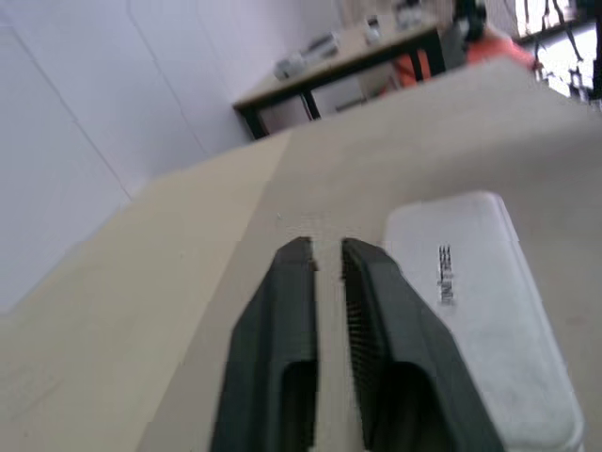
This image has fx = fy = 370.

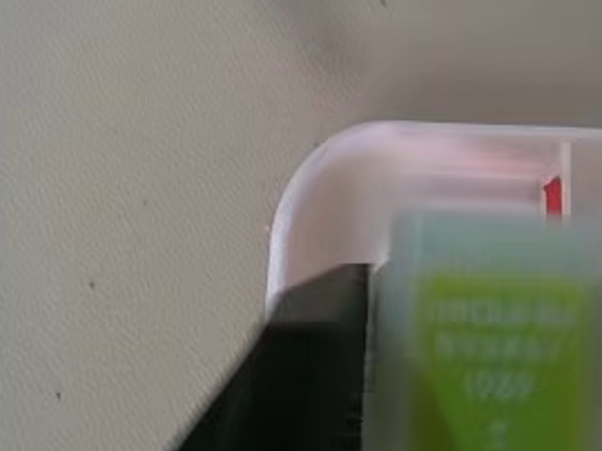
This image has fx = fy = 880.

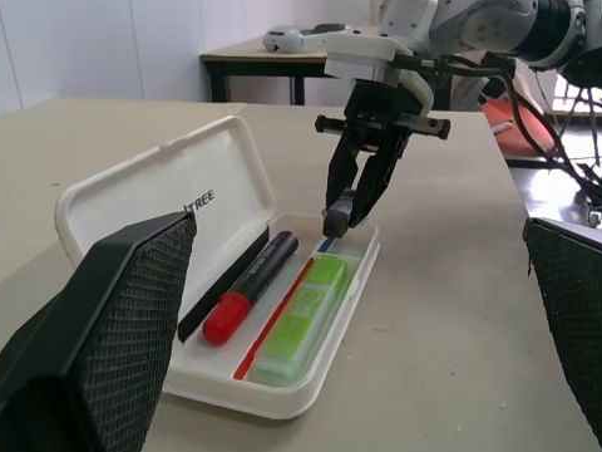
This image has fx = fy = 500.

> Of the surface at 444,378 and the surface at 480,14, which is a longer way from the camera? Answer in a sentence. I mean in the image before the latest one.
That's the surface at 480,14.
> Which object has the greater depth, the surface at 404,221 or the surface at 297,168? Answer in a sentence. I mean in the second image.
I'd go with the surface at 297,168.
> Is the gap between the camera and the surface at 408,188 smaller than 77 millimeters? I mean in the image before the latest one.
No
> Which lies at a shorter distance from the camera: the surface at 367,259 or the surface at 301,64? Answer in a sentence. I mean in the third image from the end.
The nearer one is the surface at 367,259.
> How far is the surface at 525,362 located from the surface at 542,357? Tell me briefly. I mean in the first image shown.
Roughly 8 millimeters in a straight line.
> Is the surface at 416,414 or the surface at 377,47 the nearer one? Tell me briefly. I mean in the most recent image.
the surface at 416,414
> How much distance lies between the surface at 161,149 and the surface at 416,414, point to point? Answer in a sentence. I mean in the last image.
I get 177 millimeters.
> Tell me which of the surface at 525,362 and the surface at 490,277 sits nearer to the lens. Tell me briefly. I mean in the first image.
Going with the surface at 525,362.
